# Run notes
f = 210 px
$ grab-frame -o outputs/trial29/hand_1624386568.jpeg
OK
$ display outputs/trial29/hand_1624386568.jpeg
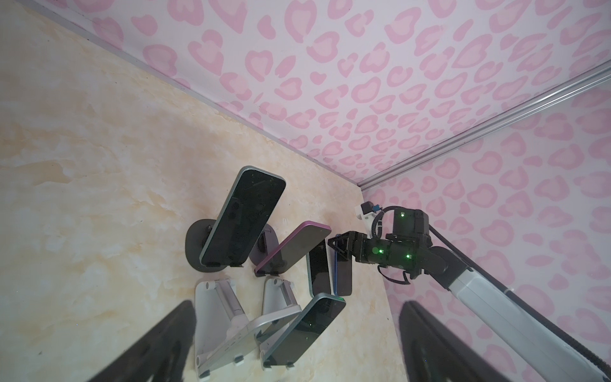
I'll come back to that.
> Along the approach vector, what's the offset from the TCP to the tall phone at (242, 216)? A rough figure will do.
18 centimetres
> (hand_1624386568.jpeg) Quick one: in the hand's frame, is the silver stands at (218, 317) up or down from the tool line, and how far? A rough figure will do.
22 centimetres down
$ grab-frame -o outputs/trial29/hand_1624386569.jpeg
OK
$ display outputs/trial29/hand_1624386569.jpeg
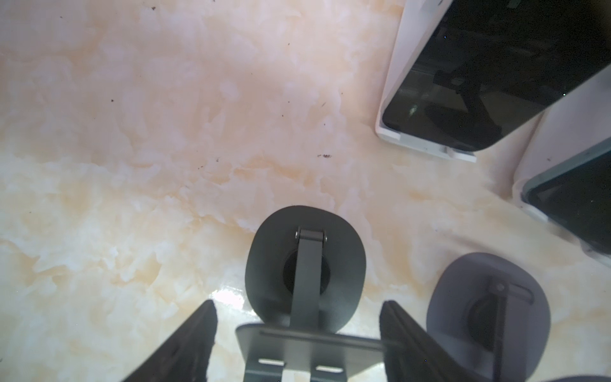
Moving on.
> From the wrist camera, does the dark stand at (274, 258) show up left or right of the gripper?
left
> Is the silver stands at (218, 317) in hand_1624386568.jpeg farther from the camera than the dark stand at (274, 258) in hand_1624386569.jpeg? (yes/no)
yes
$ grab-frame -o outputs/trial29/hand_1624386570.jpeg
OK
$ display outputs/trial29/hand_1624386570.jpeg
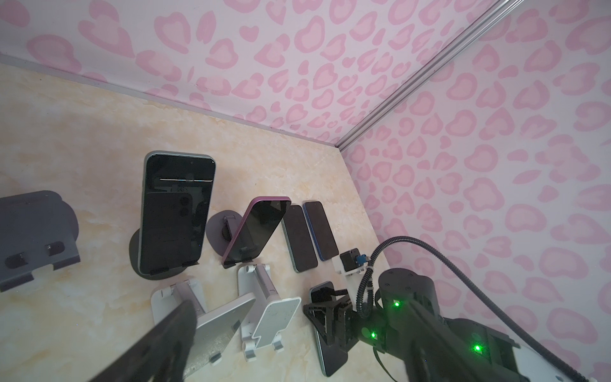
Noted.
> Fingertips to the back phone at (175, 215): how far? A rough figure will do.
21 centimetres
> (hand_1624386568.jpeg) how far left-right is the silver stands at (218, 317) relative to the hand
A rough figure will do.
12 centimetres to the left
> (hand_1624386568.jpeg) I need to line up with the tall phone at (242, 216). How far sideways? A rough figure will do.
7 centimetres to the left
